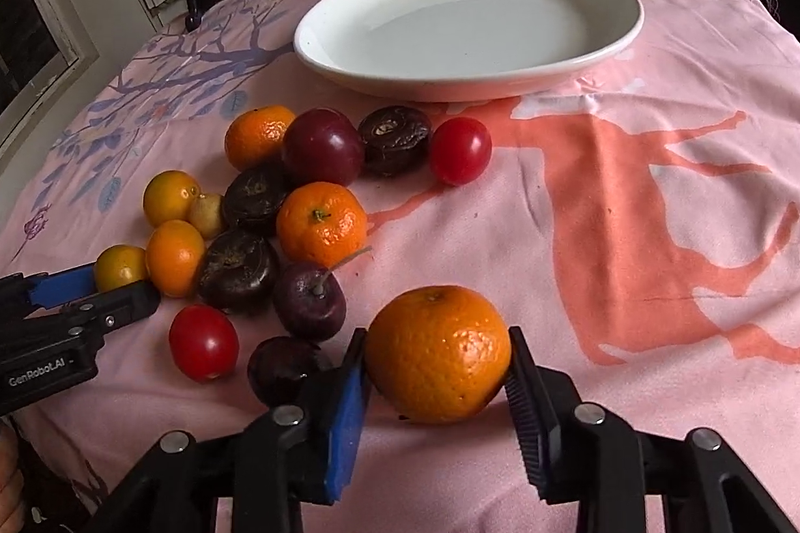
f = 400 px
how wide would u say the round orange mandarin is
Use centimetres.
3.9 cm, roughly.
